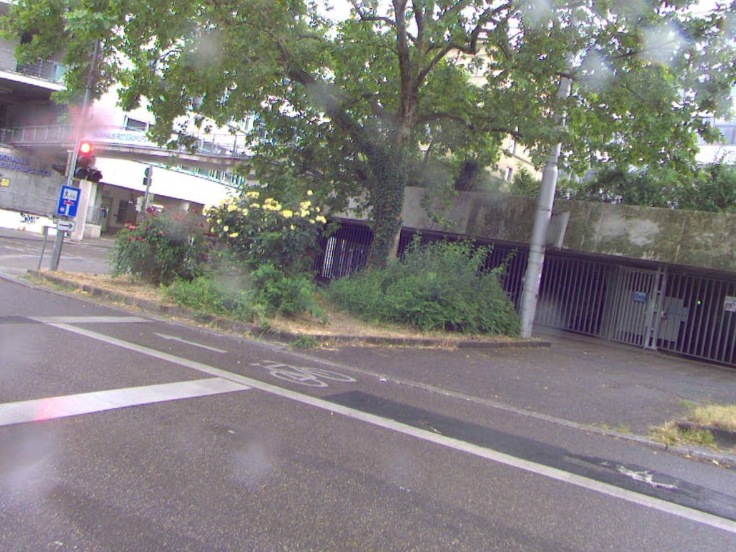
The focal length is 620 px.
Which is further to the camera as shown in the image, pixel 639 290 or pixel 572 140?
pixel 639 290

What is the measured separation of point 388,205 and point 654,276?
879 centimetres

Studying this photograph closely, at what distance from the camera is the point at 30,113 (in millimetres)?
43705

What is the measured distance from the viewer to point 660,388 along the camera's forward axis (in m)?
10.9

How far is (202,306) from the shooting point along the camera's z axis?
35.8ft

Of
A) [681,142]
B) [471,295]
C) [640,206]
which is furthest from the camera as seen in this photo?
[640,206]

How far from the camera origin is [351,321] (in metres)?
12.7

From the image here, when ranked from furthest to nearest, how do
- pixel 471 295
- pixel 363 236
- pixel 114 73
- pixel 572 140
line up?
pixel 363 236 → pixel 114 73 → pixel 471 295 → pixel 572 140

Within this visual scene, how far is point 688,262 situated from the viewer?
1698 cm

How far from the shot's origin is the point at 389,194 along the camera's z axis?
1599cm

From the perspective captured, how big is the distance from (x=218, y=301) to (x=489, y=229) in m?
12.6

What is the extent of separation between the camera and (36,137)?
3633 centimetres

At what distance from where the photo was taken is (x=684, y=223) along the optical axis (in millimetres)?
17279

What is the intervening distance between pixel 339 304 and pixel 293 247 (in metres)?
3.29

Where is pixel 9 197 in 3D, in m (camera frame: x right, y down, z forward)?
(-22.06, -4.65, 38.40)

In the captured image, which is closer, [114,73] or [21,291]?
[21,291]

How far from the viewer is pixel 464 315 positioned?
43.2 feet

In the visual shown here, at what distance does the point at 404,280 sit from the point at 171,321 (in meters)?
5.94

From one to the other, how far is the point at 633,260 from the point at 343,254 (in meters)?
19.4

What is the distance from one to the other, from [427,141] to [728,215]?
34.9 ft

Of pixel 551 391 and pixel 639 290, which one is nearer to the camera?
pixel 551 391

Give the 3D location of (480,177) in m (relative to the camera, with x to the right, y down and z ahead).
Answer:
(4.19, -3.52, 22.62)

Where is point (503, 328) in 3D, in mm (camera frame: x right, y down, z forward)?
(3192, 1184, 14406)
